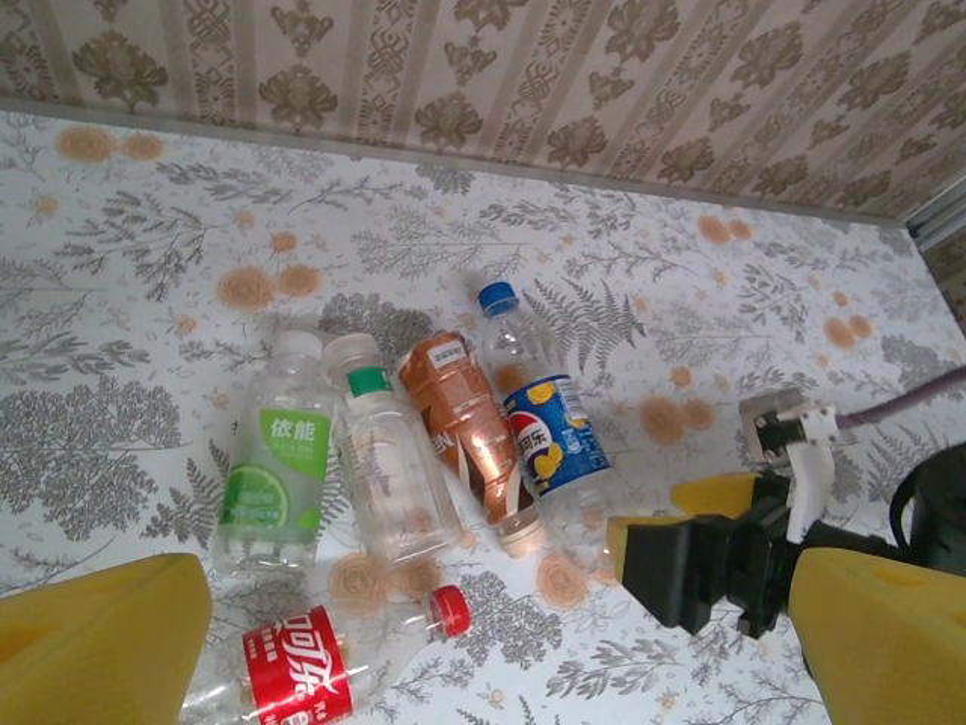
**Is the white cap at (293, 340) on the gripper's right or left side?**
Left, that's it.

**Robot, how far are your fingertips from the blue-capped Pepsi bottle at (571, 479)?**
Close to 12.7 in.

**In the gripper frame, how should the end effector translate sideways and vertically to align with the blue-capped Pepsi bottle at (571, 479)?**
Go 2.2 in right and 7.0 in down.

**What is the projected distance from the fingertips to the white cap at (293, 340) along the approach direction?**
Around 11.9 in forward.

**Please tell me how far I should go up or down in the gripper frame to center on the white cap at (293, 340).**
Move the gripper 3.6 in down.

